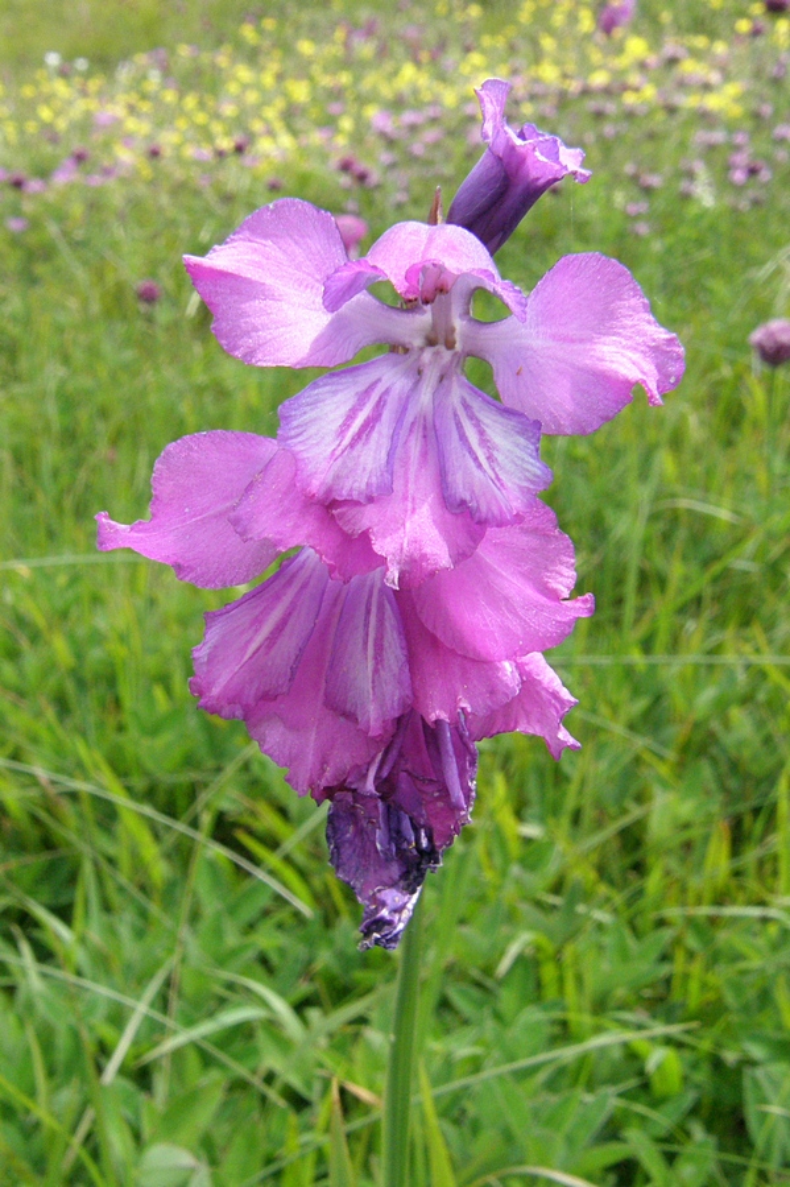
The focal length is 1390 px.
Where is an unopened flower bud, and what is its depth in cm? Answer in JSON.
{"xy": [509, 172], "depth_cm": 16.7}
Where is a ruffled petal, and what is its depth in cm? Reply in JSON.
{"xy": [285, 290], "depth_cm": 16.3}
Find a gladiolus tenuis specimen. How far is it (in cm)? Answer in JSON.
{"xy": [395, 516], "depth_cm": 15.3}
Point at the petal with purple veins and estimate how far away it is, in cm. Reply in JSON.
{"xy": [580, 347], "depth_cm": 16.0}
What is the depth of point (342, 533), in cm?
15.4
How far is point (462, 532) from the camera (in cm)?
15.4
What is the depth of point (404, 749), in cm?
17.2
